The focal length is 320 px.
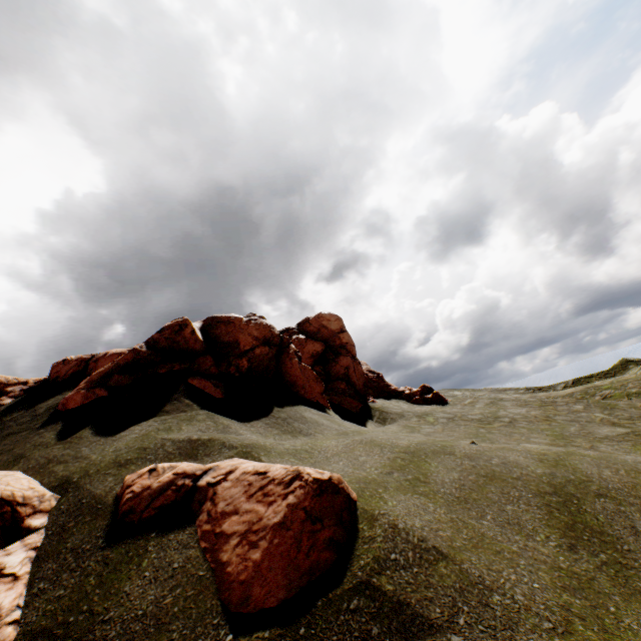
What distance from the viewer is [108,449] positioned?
8.90 m

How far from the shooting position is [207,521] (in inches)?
224

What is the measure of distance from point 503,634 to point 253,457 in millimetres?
5826

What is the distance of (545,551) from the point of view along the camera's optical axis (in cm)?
562

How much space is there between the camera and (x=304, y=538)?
491cm

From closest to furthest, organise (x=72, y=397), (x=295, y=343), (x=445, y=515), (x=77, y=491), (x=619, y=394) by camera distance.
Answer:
(x=445, y=515)
(x=77, y=491)
(x=72, y=397)
(x=295, y=343)
(x=619, y=394)

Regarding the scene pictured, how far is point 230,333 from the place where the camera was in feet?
54.1

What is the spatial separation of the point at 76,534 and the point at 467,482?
8.26 metres

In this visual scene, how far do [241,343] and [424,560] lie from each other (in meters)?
12.7

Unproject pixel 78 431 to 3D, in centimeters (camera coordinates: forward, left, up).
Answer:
(1027, 775, -355)

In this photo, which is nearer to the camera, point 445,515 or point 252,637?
point 252,637

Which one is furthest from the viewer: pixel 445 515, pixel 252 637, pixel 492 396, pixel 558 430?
pixel 492 396

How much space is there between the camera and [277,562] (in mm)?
4621

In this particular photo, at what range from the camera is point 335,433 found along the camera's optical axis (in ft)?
40.6

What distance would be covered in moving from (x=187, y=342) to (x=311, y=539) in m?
12.4

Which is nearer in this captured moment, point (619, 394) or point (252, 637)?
point (252, 637)

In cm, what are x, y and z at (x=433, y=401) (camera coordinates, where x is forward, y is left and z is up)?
(2520, -886, -634)

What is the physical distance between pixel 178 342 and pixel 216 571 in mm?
12146

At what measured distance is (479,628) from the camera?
12.8ft

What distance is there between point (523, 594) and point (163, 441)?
846 centimetres

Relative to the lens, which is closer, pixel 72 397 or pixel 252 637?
pixel 252 637

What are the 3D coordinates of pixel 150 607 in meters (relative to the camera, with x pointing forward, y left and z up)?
(4.46, 2.36, -3.99)

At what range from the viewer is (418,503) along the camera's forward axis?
20.9 ft
